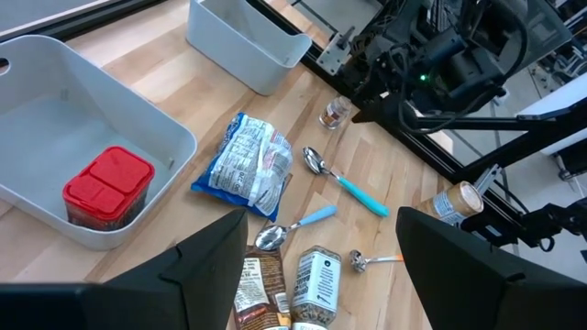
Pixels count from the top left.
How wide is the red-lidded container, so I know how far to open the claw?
77 millimetres

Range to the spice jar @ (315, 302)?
341 millimetres

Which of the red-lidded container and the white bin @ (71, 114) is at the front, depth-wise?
the red-lidded container

